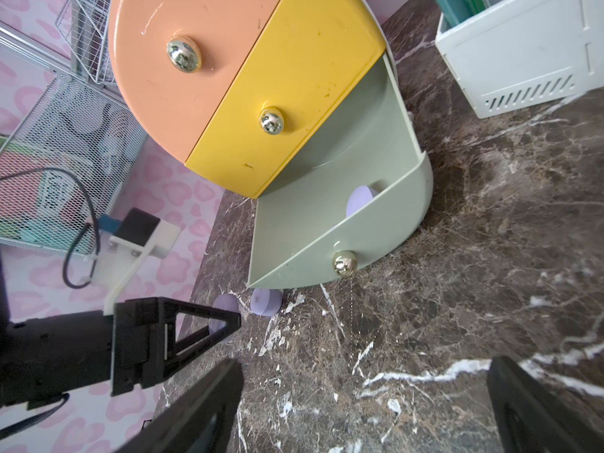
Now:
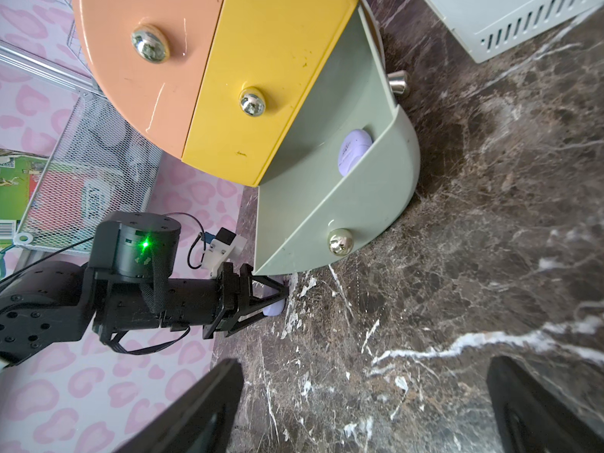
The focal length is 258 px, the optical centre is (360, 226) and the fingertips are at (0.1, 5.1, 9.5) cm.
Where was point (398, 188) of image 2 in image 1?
[407, 220]
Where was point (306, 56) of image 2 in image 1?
[330, 88]
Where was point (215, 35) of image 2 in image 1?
[248, 56]
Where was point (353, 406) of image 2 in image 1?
[340, 429]
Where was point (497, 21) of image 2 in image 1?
[502, 89]
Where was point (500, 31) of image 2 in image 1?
[503, 97]
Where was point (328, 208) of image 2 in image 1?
[340, 231]
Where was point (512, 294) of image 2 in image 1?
[505, 325]
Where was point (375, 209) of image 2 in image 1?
[382, 236]
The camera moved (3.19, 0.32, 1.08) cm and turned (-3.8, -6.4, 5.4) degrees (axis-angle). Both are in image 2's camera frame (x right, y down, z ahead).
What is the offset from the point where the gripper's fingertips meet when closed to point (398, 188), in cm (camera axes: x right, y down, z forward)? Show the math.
In image 1: (407, 220)
Lens distortion: small
Without the rotation = (407, 220) rotated by (3.8, 6.4, -5.4) degrees = (436, 197)
Parallax in x = 436 - 398 = 38 px
Pixels from centre = 436 - 360 = 76 px
Depth = (focal length · move right - pixels from centre · move ahead) / parallax = (258 · 3.19 - 76 · 1.08) / 38 = (823.02 - 82.08) / 38 = 740.94 / 38 = 19.5 cm
Right of the camera ≈ 2.8 cm
Down from the camera ≈ -2.7 cm
From the fingertips = (right, down, depth) - fingertips = (2.8, -2.7, 19.5) - (0.1, 5.1, 9.5) = (2.7, -7.8, 10.0) cm
Between the fingers? no
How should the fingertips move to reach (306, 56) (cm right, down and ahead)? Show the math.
In image 1: (330, 88)
Lens distortion: small
Without the rotation = (330, 88) rotated by (3.8, 6.4, -5.4) degrees = (344, 69)
Parallax in x = 344 - 306 = 38 px
Pixels from centre = 344 - 360 = -16 px
Depth = (focal length · move right - pixels from centre · move ahead) / parallax = (258 · 3.19 - (-16) · 1.08) / 38 = (823.02 - (-17.28)) / 38 = 840.3 / 38 = 22.1 cm
Right of the camera ≈ -4.7 cm
Down from the camera ≈ -13.6 cm
From the fingertips = (right, down, depth) - fingertips = (-4.7, -13.6, 22.1) - (0.1, 5.1, 9.5) = (-4.8, -18.7, 12.6) cm
Between the fingers? no
